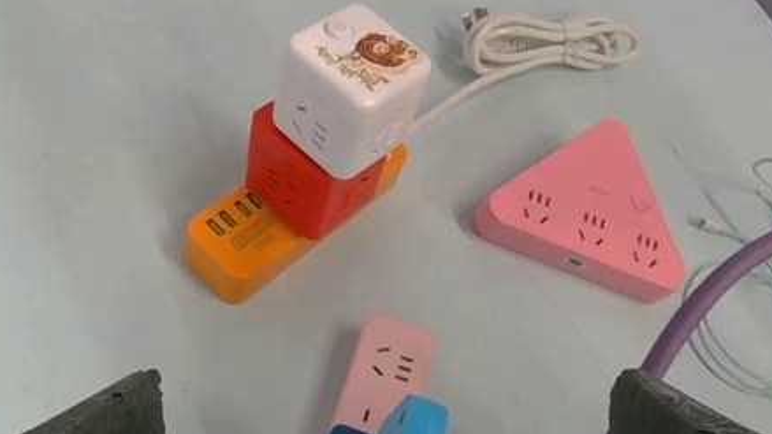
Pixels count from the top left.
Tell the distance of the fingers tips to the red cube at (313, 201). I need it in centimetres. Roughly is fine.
Around 28 cm to the red cube at (313, 201).
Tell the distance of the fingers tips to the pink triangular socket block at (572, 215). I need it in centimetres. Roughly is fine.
Around 40 cm to the pink triangular socket block at (572, 215).
